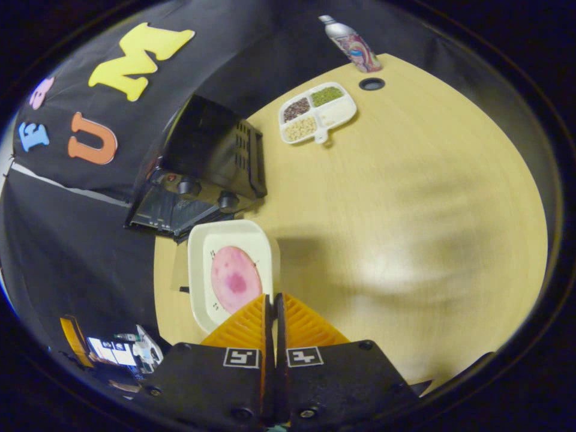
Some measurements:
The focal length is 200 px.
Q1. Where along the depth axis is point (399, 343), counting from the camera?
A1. 6 in

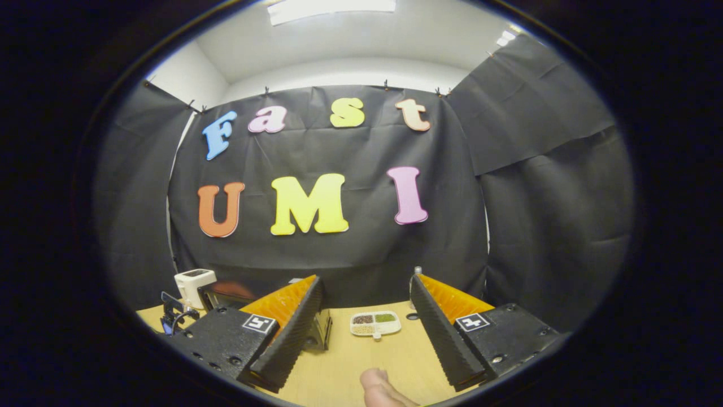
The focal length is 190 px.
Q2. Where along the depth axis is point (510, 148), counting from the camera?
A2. 24 in

